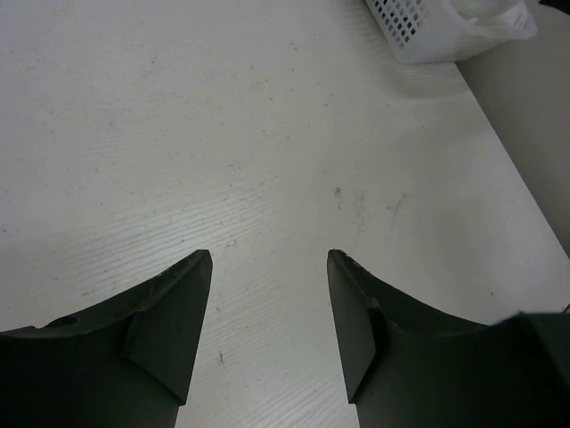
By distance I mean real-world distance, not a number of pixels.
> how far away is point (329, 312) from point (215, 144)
18.3 centimetres
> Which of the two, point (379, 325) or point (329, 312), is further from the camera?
Point (329, 312)
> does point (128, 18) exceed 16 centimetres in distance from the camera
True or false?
True
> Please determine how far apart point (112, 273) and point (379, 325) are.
21.8 centimetres
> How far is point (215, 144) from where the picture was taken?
31.5 centimetres
